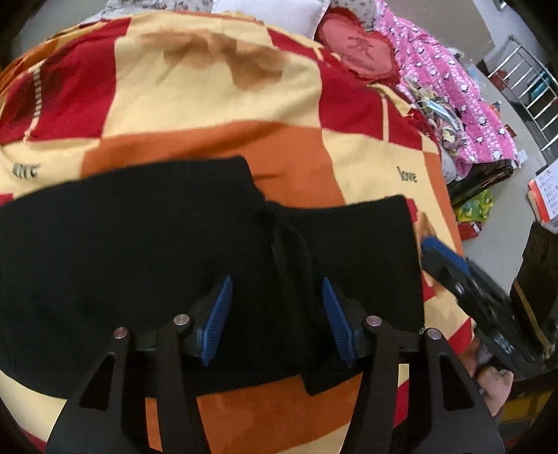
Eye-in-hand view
The spot at <255, 263> is how far from the spot at <230, 368>?
A. 10.3 centimeters
B. 6.7 centimeters
Answer: B.
depth from camera for the spot at <278, 138>
A. 13.1 centimeters
B. 21.9 centimeters
Answer: B.
Is the spot at <230, 368> further back in the scene than the spot at <338, 404>?
A. No
B. Yes
Answer: A.
Depth to the spot at <361, 284>, please.
A. 13.4 centimeters
B. 6.8 centimeters
Answer: A.
Depth reading at the spot at <255, 263>?
A. 12.7 centimeters
B. 24.5 centimeters
Answer: A.
